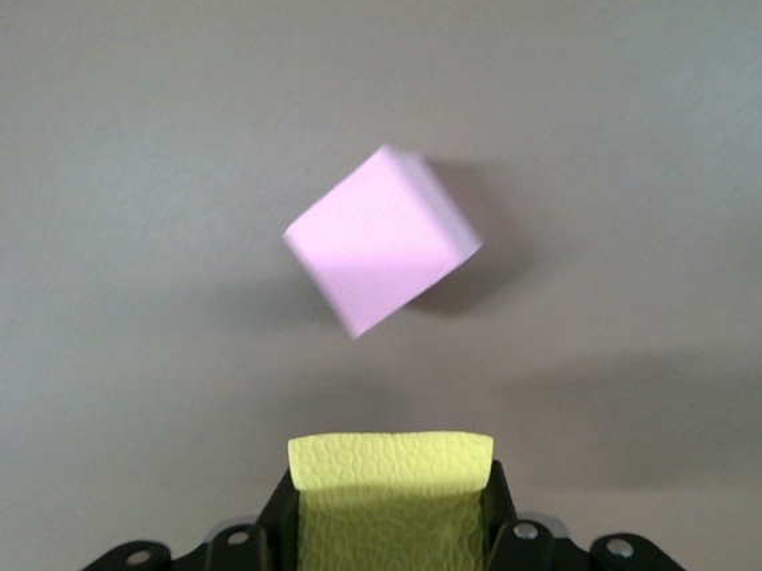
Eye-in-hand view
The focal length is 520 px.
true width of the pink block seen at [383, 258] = 2.4 inches.
